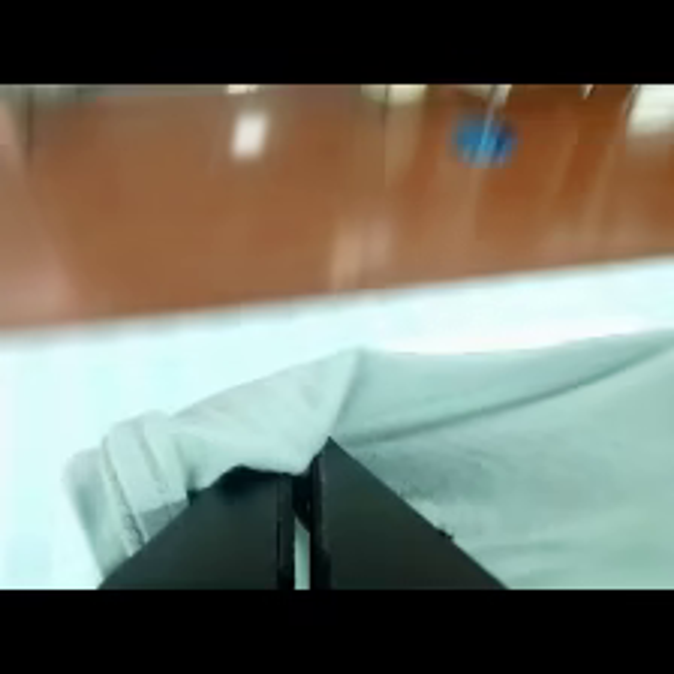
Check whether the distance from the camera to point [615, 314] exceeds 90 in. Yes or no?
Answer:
No.
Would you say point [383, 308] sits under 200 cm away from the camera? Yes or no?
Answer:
Yes.
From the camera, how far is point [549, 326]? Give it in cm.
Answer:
93.3
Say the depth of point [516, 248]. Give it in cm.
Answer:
104.1
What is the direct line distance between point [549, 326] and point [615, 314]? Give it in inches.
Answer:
3.8
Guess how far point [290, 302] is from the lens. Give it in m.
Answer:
0.946
